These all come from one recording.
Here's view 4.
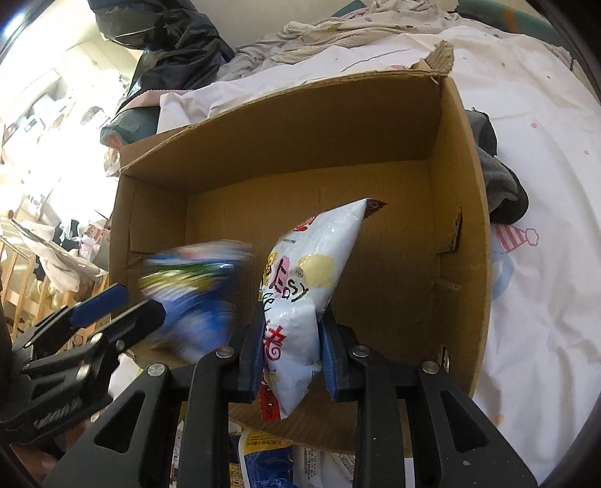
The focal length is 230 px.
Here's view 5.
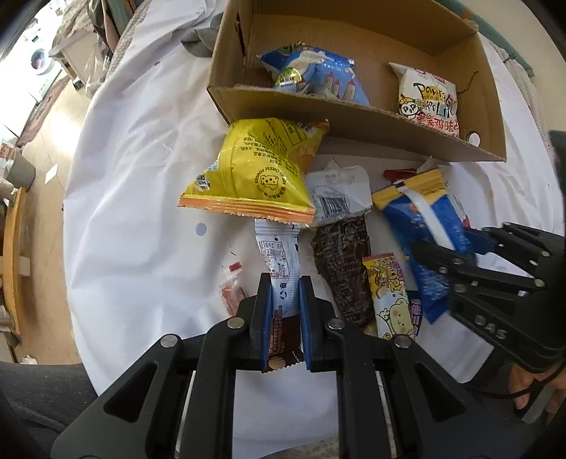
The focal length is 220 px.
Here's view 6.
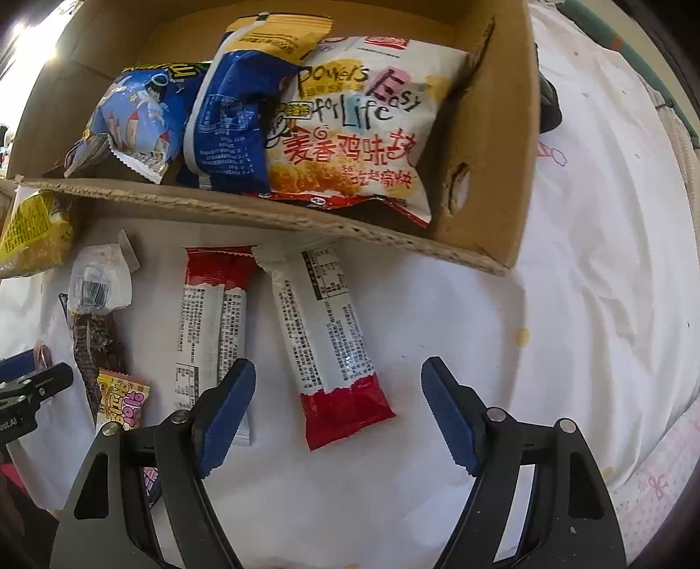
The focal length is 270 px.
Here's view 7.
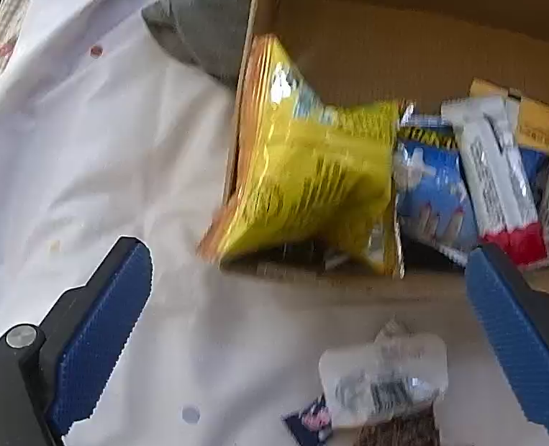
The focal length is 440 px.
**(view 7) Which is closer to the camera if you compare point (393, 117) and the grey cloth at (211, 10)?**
Point (393, 117).

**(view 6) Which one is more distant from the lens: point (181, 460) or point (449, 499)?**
Point (449, 499).

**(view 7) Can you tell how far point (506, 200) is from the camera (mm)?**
212 mm.

